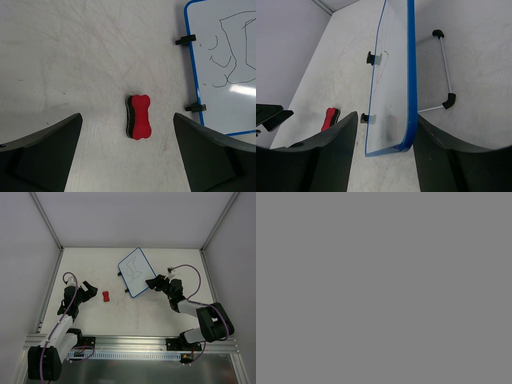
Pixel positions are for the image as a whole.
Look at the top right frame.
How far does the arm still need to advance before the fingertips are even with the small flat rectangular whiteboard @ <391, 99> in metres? 0.010
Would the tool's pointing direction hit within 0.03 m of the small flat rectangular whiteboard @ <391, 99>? Yes
